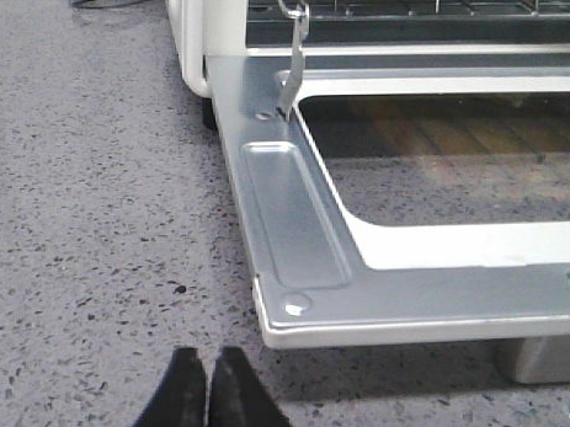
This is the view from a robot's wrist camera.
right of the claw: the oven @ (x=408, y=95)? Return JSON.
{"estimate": true}
